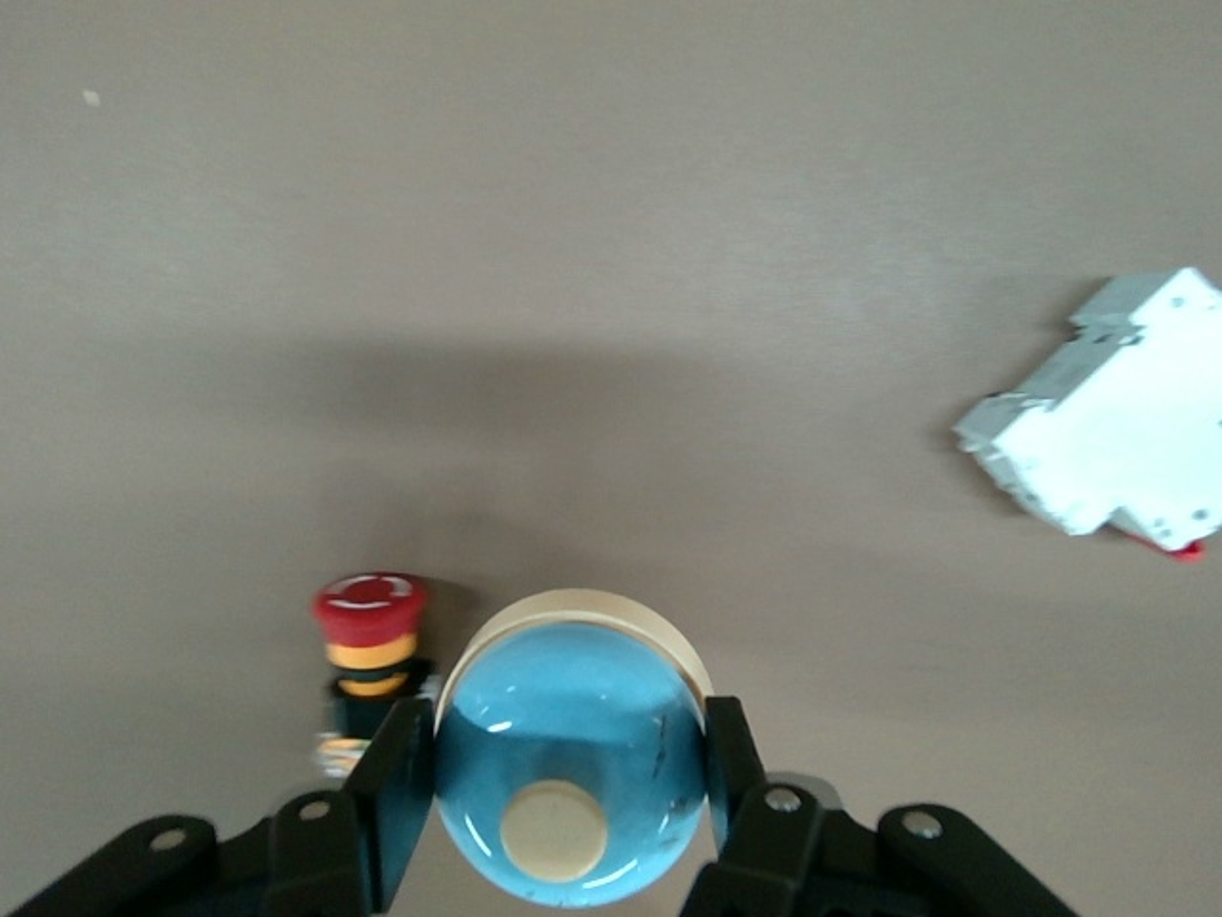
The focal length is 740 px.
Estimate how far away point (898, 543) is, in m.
0.269
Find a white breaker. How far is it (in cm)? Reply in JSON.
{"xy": [1114, 425], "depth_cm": 22.2}
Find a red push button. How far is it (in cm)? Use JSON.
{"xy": [373, 642], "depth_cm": 25.8}
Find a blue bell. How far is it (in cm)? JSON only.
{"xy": [568, 761], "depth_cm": 13.9}
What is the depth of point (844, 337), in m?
0.256
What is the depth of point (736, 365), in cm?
26.1
